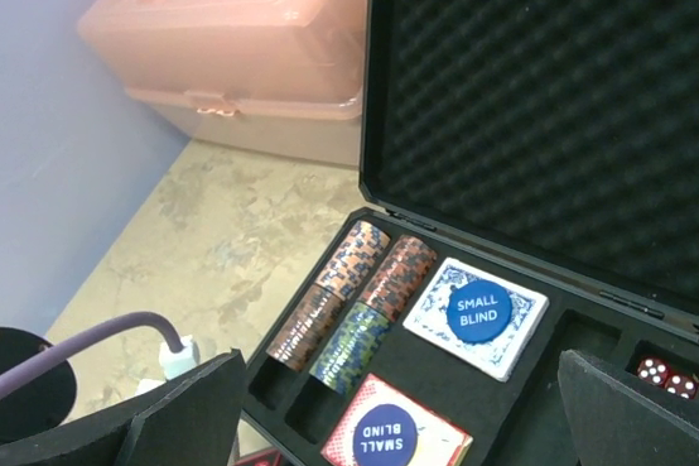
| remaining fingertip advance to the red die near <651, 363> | 11 cm. |
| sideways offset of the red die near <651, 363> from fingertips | 15 cm right. |
